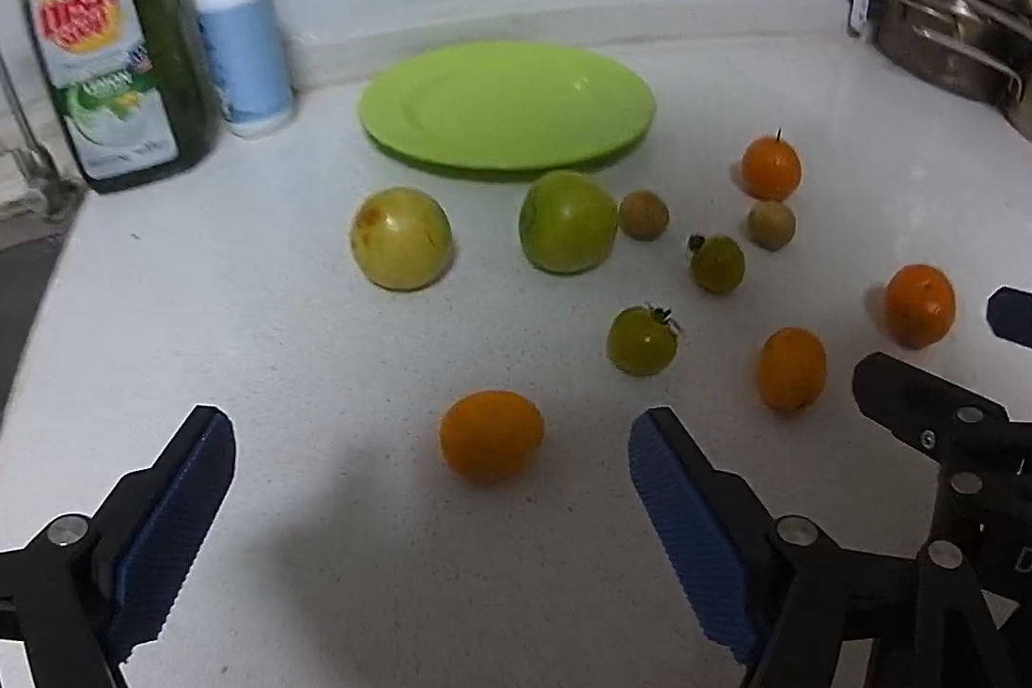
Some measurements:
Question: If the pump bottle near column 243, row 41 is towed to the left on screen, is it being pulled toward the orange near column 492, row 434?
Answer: no

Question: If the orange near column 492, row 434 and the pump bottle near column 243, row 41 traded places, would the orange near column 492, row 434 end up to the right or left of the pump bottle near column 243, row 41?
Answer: left

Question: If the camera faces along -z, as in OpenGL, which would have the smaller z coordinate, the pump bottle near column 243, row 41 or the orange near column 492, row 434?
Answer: the pump bottle

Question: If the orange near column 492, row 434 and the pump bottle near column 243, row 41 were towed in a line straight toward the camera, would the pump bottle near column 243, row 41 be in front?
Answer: no

